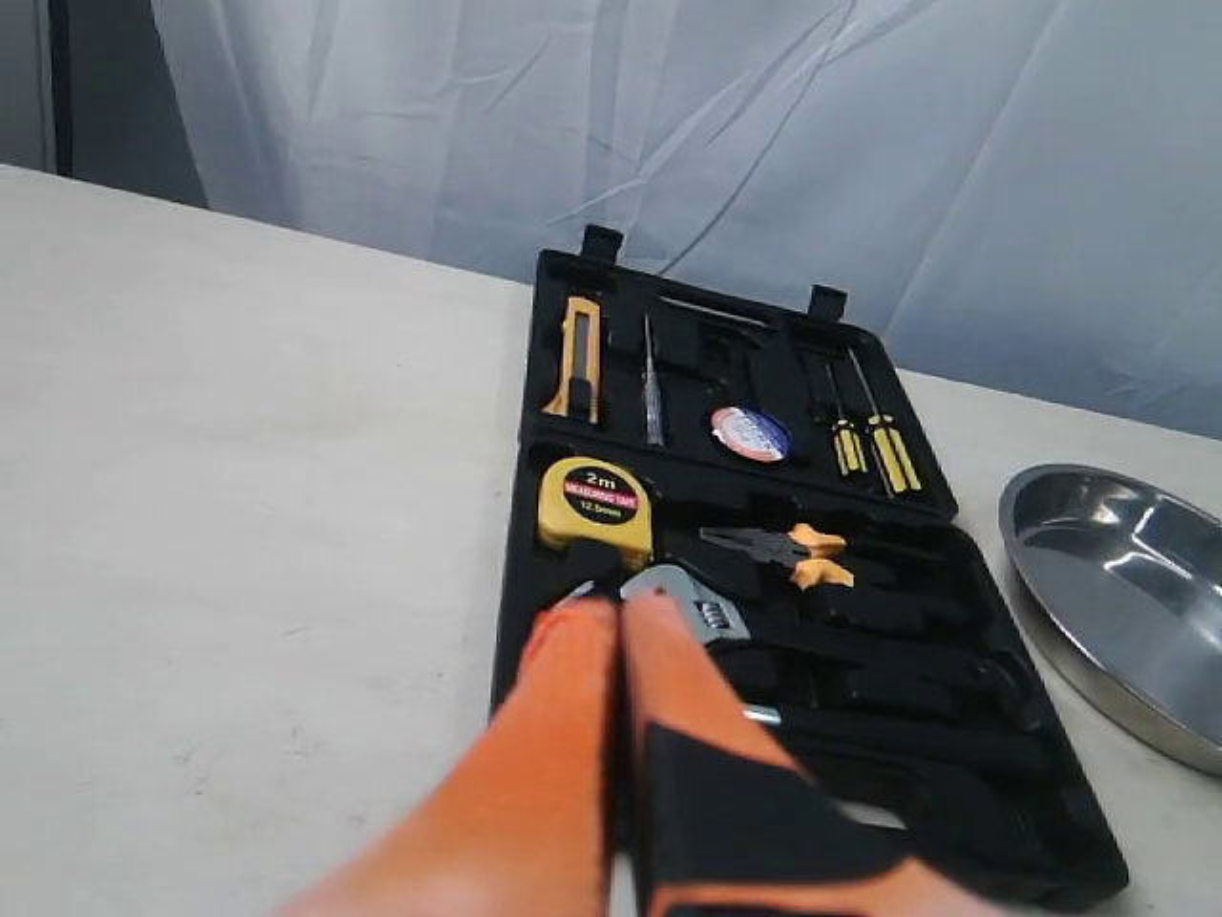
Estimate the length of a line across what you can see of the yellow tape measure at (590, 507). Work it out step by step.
True size ≈ 5.6 cm
Endpoints: (540, 494), (649, 523)
Size in pixels = √((649 - 540)² + (523 - 494)²) = 113 px
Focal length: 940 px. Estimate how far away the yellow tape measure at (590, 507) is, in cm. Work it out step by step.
Distance from the camera = focal length · true size / size in pixels = 940 · 5.6 / 113 = 46.6 cm
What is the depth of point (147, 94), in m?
0.86
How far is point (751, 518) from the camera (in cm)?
51.1
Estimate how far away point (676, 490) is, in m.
0.50
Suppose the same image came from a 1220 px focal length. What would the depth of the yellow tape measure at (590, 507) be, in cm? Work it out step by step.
Distance from the camera = focal length · true size / size in pixels = 1220 · 5.6 / 113 = 60.5 cm
